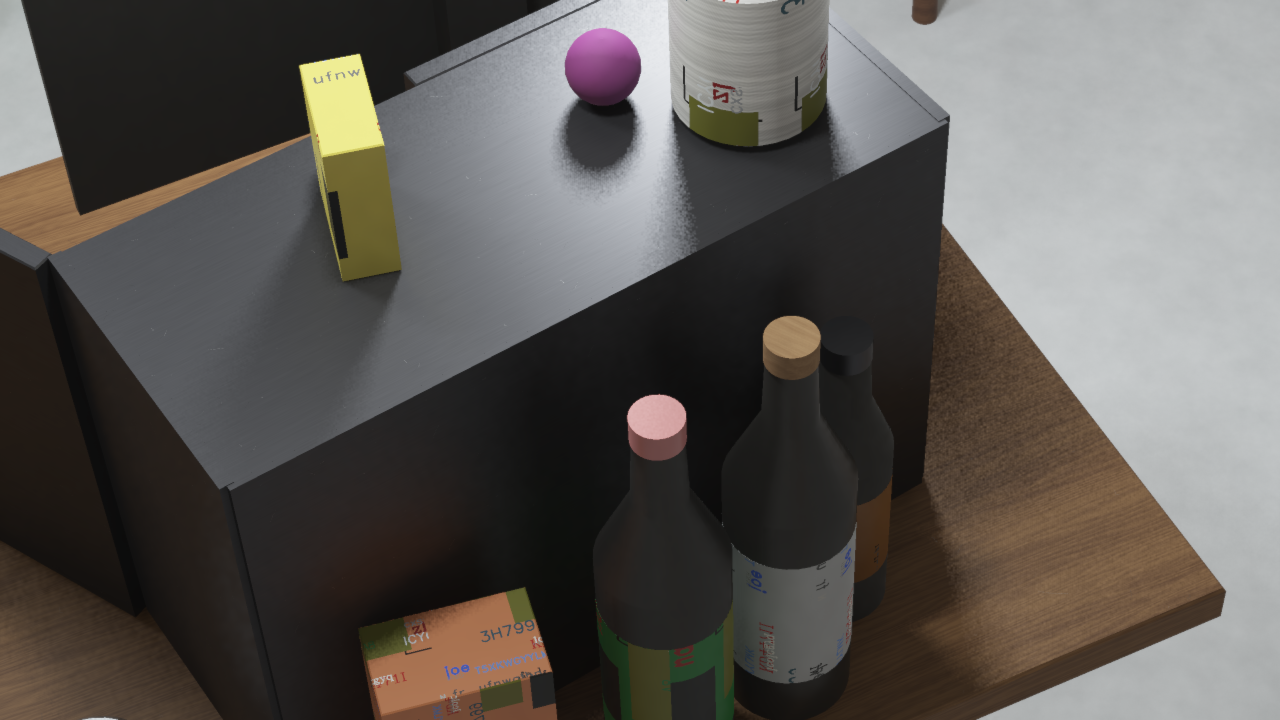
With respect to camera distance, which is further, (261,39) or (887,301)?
(261,39)

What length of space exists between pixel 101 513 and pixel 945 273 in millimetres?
604

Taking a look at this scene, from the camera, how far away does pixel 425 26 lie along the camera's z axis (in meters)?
1.76

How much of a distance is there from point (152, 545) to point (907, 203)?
47.7cm

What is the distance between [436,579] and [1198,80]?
1.64 metres

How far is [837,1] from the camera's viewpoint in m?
3.01

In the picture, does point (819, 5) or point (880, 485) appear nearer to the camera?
point (819, 5)

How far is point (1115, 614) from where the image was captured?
5.442 feet

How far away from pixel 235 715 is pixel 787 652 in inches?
12.82

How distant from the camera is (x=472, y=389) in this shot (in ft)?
4.59

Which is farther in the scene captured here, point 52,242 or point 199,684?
point 52,242

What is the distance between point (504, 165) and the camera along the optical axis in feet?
4.87

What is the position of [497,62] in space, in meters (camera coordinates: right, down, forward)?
(-0.081, -0.169, 1.539)

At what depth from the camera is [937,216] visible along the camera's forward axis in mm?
1548

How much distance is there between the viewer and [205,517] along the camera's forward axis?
139.8 centimetres

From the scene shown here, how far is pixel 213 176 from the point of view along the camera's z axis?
6.363 feet

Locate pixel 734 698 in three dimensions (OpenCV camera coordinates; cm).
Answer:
(5.7, 20.4, 162.7)

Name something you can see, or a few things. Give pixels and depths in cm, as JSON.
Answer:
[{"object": "bottle", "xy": [664, 584], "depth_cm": 143.5}, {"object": "box", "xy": [351, 167], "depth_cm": 137.0}]
